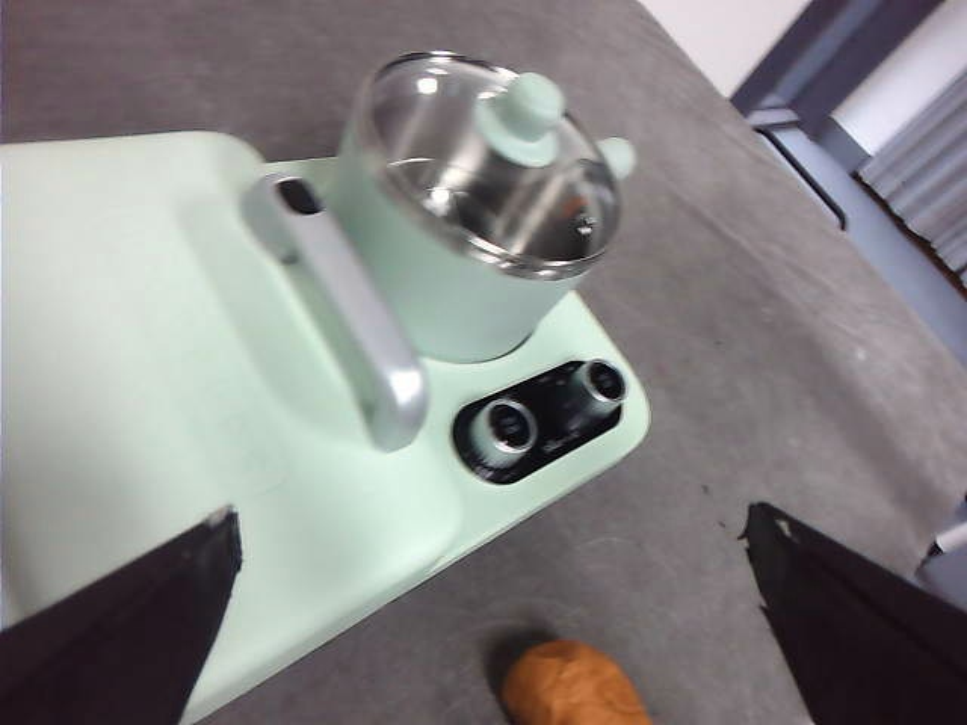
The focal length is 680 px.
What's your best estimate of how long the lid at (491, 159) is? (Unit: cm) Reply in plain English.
Taking its longest dimension, the lid at (491, 159) measures about 15.4 centimeters.
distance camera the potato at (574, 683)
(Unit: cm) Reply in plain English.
The distance between the lens and the potato at (574, 683) is 34.9 centimeters.
